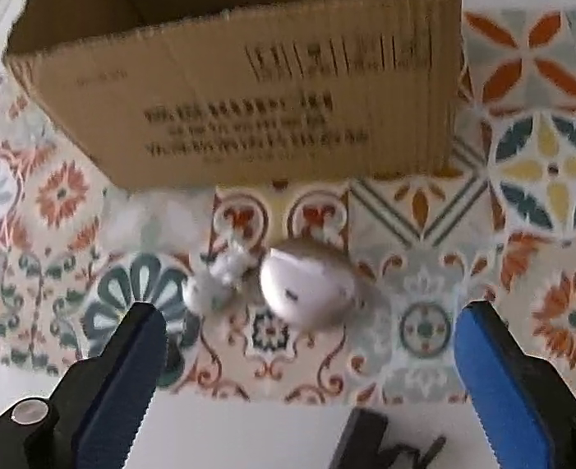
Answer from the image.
Which one is closer up, the open cardboard box at (252, 58) or the small white figurine at (215, 285)?
Answer: The open cardboard box
The silver egg-shaped gadget at (310, 289) is how far from the camera?
Answer: 27.8 centimeters
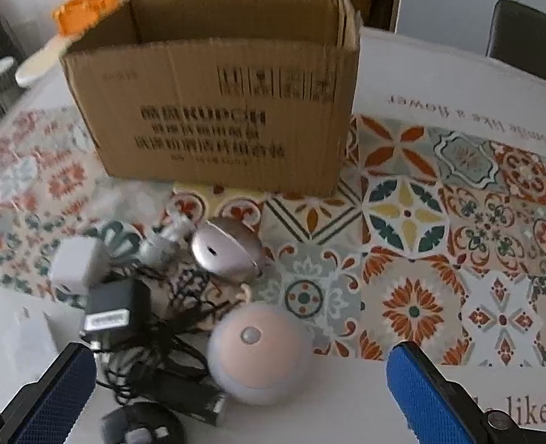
Which one is closer up, the open cardboard box at (219, 109) or the black round remote at (145, 440)?
Answer: The black round remote
The white cube adapter at (77, 265) is how far from the camera?
Answer: 24.9 centimeters
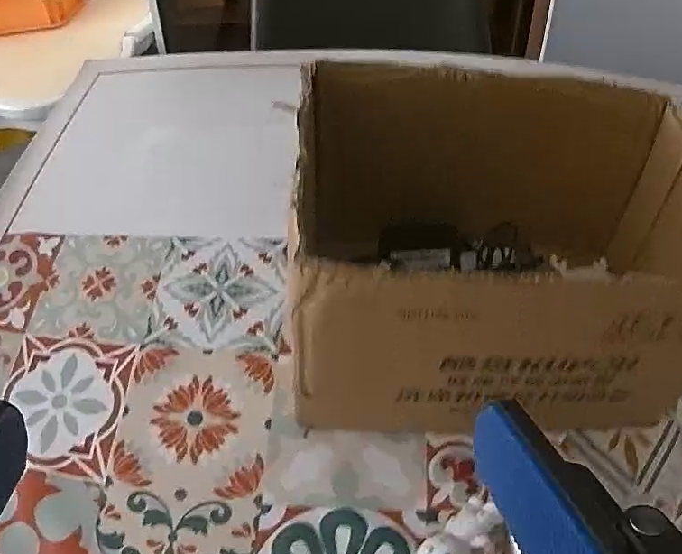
Which one is closer up, the table at (165, 139) or the open cardboard box at (517, 356)?
Answer: The open cardboard box
The surface at (594, 353) is how far from the camera?
Answer: 24.6 centimeters
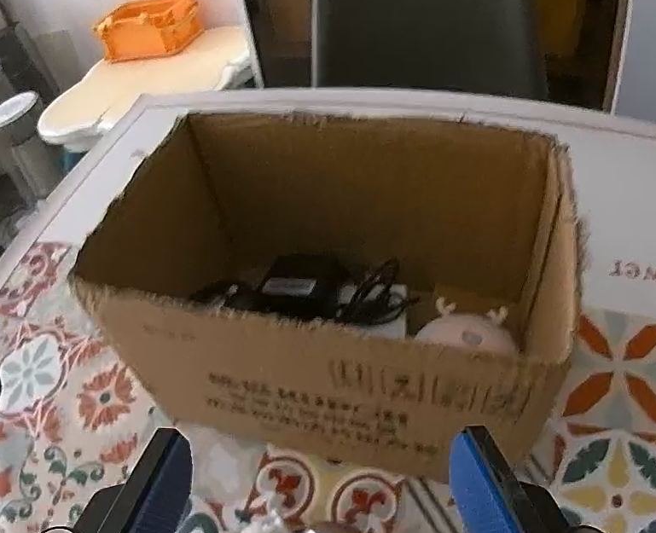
Which one is closer up, the surface at (258, 185) or the open cardboard box at (337, 390)?
Answer: The open cardboard box at (337, 390)
The surface at (116, 211) is how far from the camera?
Answer: 27.1 centimeters
